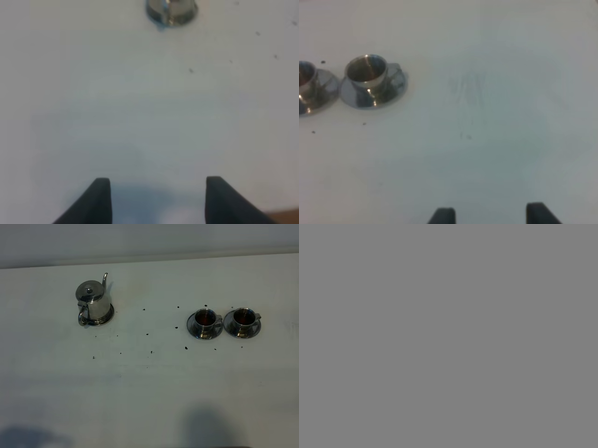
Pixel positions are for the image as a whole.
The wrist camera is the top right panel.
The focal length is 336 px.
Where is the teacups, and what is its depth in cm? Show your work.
Position in the image: (371, 77)
Edge pixels: (349, 63), (387, 81)
Span in the image = √((387 - 349)² + (81 - 63)²) = 42 px
Real span ≈ 6.1 cm
Distance from the camera = focal length · real span / span in the image = 336 · 6.1 / 42 = 48.8 cm
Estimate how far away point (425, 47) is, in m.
0.55
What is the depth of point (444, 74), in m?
0.51
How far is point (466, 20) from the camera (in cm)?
59.7
